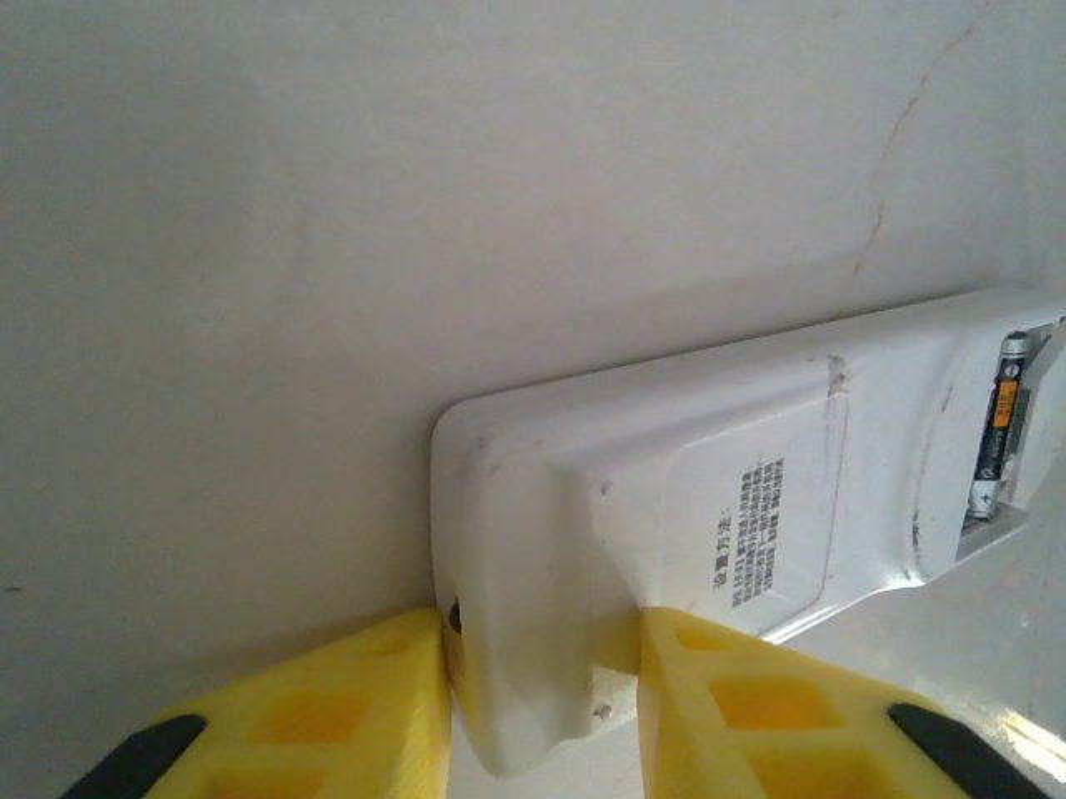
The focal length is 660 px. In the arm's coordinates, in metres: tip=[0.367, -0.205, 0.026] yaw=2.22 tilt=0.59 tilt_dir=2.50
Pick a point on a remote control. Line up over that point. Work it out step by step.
Remote control: at (667, 500)
Where the gripper would land: (544, 642)
Error right in the picture ≈ 0.013 m
Error up in the picture ≈ 0.023 m
Picture right, in the arm's axes = (cos(yaw), sin(yaw)) = (cos(2.22), sin(2.22)) = (-0.605, 0.797)
Picture up, in the arm's axes = (-sin(yaw), cos(yaw)) = (-0.797, -0.605)
Move = error right · picture right + error up · picture up = 0.013 · (-0.605, 0.797) + 0.023 · (-0.797, -0.605) = (-0.026, -0.004) m
Goal = tip + move = (0.367, -0.205) + (-0.026, -0.004) = (0.341, -0.209) m
Length of the move = √((-0.026)² + (-0.004)²) = 0.026 m
Lined up to begin with (within 0.02 m)? 0.026 ≥ 0.02, so no
